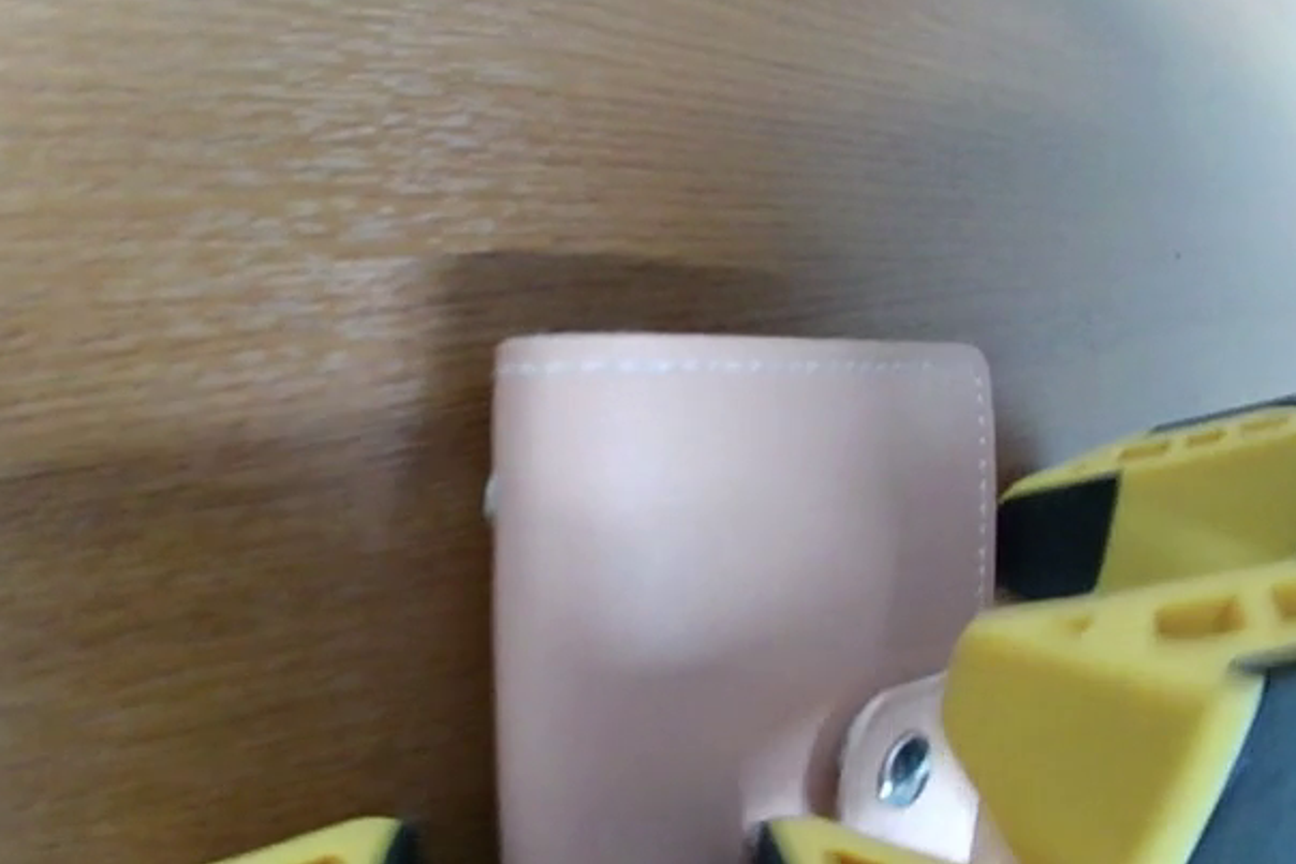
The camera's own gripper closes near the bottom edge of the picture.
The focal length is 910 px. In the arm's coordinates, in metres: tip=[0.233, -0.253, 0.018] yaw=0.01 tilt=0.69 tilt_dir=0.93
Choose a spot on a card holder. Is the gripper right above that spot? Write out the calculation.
Card holder: at (722, 579)
Where the gripper would land: (620, 842)
Gap right in the picture: about 0.010 m
Gap up in the picture: about 0.030 m
Picture right, in the arm's axes = (cos(yaw), sin(yaw)) = (cos(0.01), sin(0.01)) = (1.000, 0.010)
Picture up, in the arm's axes = (-sin(yaw), cos(yaw)) = (-0.010, 1.000)
Move = gap right * picture right + gap up * picture up = 0.010 * (1.000, 0.010) + 0.030 * (-0.010, 1.000) = (0.010, 0.030) m
Goal = tip + move = (0.233, -0.253) + (0.010, 0.030) = (0.243, -0.223) m
Length of the move = sqrt(0.010^2 + 0.030^2) = 0.032 m
Lined up (within 0.02 m)? 0.032 >= 0.02, so no
